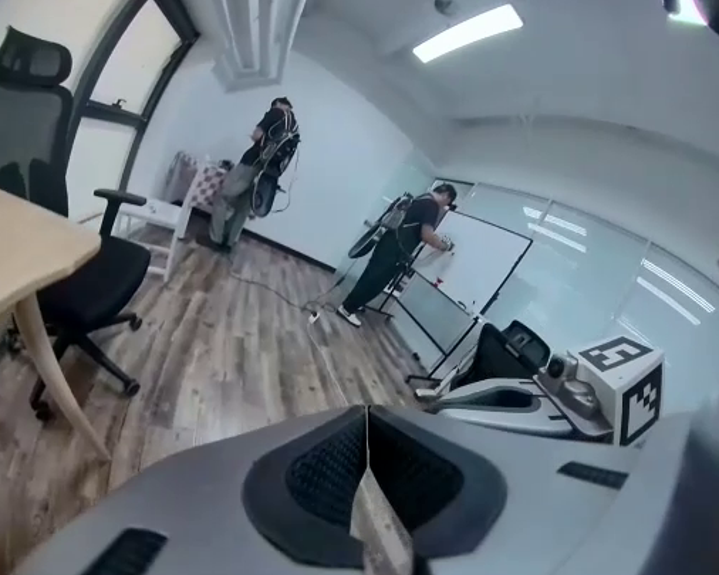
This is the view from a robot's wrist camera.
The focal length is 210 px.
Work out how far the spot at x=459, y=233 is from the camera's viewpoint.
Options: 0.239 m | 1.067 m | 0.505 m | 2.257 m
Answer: 2.257 m
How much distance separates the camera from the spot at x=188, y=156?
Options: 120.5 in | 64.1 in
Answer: 64.1 in
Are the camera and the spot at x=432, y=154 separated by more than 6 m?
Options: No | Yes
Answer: No
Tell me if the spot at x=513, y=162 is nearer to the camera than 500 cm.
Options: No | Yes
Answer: Yes
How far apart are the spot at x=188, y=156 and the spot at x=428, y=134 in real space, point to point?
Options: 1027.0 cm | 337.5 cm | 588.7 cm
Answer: 337.5 cm
